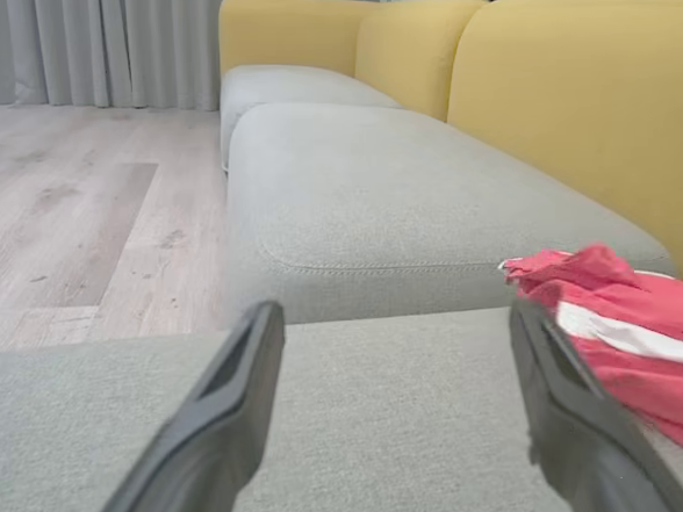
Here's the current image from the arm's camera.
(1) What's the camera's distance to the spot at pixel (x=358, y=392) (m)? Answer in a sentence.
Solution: That's 0.3 meters.
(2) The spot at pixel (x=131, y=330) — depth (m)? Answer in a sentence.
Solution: Its depth is about 1.1 meters.
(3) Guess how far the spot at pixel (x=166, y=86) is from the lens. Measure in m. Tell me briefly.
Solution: About 3.5 meters.
